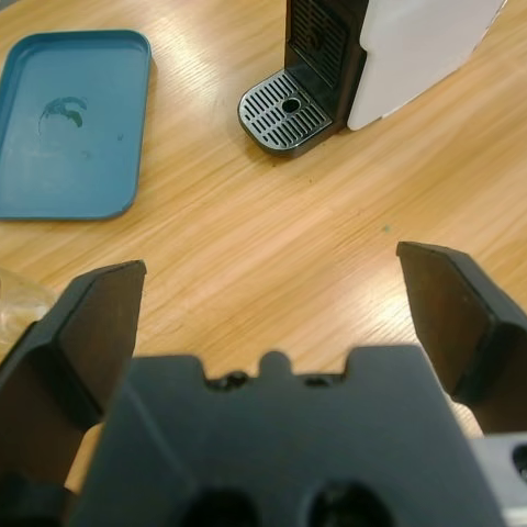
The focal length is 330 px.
How wide do my fingers need to spread to hold the drip tray seen at (280, 115), in metres? No need to be exact.
Answer: Probably around 0.09 m.
What is the true 3D distance from the blue tray seen at (63, 134) to the drip tray seen at (280, 115), in metres? No need to be exact.
Answer: 0.24 m or so.
Which of the white coffee machine and the blue tray seen at (63, 134) is at the greater distance from the camera?
Answer: The more distant is the blue tray.
